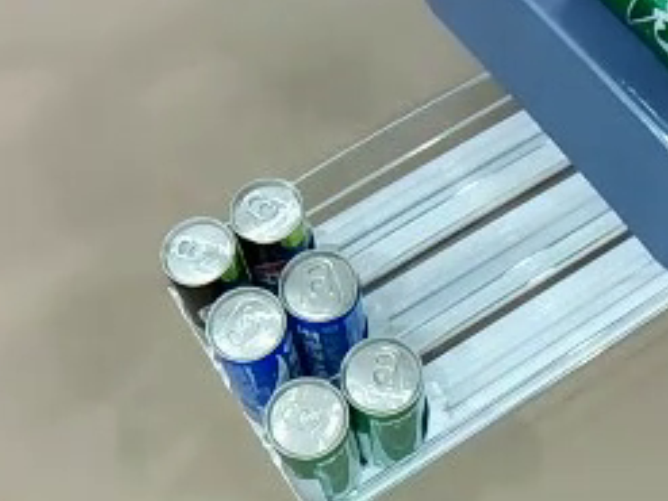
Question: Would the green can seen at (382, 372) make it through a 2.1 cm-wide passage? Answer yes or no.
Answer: No

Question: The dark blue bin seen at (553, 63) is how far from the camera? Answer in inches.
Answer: 19.0 in or so.

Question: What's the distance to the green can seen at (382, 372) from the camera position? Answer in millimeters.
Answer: Roughly 597 mm.

